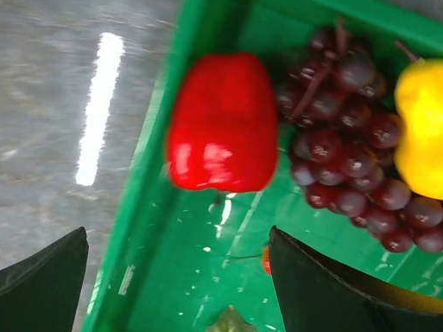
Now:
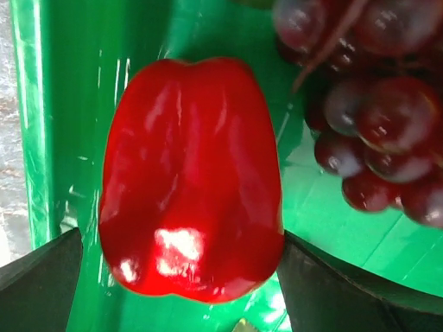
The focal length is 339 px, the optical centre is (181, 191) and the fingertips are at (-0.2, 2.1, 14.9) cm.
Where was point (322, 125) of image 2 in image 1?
[295, 157]
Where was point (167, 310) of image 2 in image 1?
[176, 291]
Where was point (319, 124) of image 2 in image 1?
[294, 157]
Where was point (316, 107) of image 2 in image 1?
[292, 148]
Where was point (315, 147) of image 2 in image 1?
[290, 167]
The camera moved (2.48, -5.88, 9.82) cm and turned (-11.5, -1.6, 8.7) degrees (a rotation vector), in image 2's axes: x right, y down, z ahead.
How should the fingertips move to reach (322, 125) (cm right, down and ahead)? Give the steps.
Match in image 1: (295, 157)
Lens distortion: small
Without the rotation = (295, 157) rotated by (11.5, 1.6, -8.7) degrees = (299, 66)
Parallax in y = 66 - 125 = -59 px
Pixels from centre = 66 - 191 = -125 px
Depth = (focal length · move down - pixels from centre · move ahead) / parallax = (339 · (-5.88) - (-125) · 9.82) / (-59) = (-1993.32 - (-1227.5)) / (-59) = -765.82 / (-59) = 13.0 cm
Right of the camera = (x - centre x) · depth / focal length = (322 - 181) · 13.0 / 339 = 5.4 cm
Down from the camera = (y - centre y) · depth / focal length = (125 - 191) · 13.0 / 339 = -2.5 cm
From the fingertips = (right, down, depth) - fingertips = (5.4, -2.5, 13.0) - (-0.2, 2.1, 14.9) = (5.6, -4.6, -1.9) cm
If I closed now, would that point be between the fingertips? no
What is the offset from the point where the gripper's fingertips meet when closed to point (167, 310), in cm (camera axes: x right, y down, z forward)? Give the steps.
Match in image 1: (176, 291)
Lens distortion: small
Without the rotation = (176, 291) rotated by (11.5, 1.6, -8.7) degrees = (195, 219)
Parallax in y = 219 - 310 = -91 px
Pixels from centre = 219 - 191 = 28 px
Depth = (focal length · move down - pixels from centre · move ahead) / parallax = (339 · (-5.88) - 28 · 9.82) / (-91) = (-1993.32 - 274.96) / (-91) = -2268.28 / (-91) = 24.9 cm
Right of the camera = (x - centre x) · depth / focal length = (167 - 181) · 24.9 / 339 = -1.0 cm
Down from the camera = (y - centre y) · depth / focal length = (310 - 191) · 24.9 / 339 = 8.7 cm
From the fingertips = (right, down, depth) - fingertips = (-1.0, 8.7, 24.9) - (-0.2, 2.1, 14.9) = (-0.8, 6.6, 10.0) cm
If I closed now, would that point be between the fingertips? no
